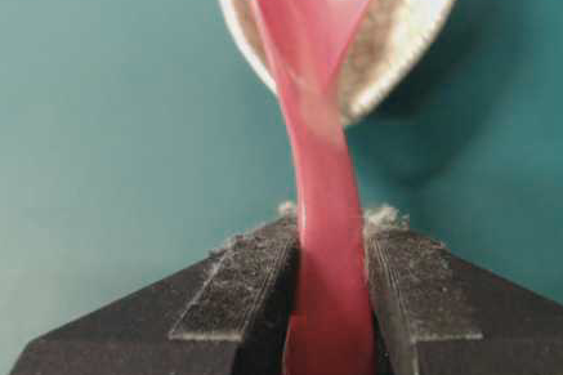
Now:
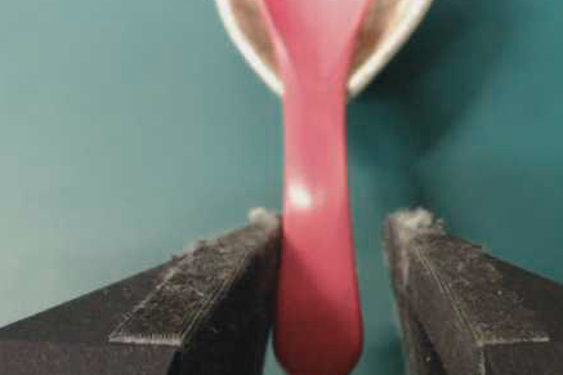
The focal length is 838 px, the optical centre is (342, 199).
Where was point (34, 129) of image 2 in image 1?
[32, 142]
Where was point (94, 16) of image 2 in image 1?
[95, 25]
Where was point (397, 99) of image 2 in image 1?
[410, 115]
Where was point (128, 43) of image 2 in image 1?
[130, 54]
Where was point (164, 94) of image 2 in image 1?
[168, 107]
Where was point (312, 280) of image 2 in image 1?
[337, 308]
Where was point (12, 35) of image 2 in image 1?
[9, 44]
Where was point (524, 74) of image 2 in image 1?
[541, 90]
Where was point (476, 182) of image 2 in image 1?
[492, 201]
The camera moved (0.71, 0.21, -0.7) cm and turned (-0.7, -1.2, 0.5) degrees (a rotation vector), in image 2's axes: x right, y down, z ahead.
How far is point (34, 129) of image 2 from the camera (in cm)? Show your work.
Same point in image 1: (32, 142)
Lens distortion: small
With the camera's turn undone = (32, 142) rotated by (0.7, 1.2, -0.5) degrees = (51, 135)
Disparity in x = 51 − 34 = 17 px
Pixels from centre = 51 − 342 = -291 px
Depth = (focal length × move right − pixels from centre × move ahead) ÷ disparity = (838 × 0.71 − (-291) × (-0.7)) ÷ 17 = (594.98 − 203.7) ÷ 17 = 391.28 ÷ 17 = 23.0 cm
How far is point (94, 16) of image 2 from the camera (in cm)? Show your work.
Same point in image 1: (95, 25)
Lens distortion: small
With the camera's turn undone = (95, 25) rotated by (0.7, 1.2, -0.5) degrees = (112, 17)
Disparity in x = 112 − 94 = 18 px
Pixels from centre = 112 − 342 = -230 px
Depth = (focal length × move right − pixels from centre × move ahead) ÷ disparity = (838 × 0.71 − (-230) × (-0.7)) ÷ 18 = (594.98 − 161) ÷ 18 = 433.98 ÷ 18 = 24.1 cm
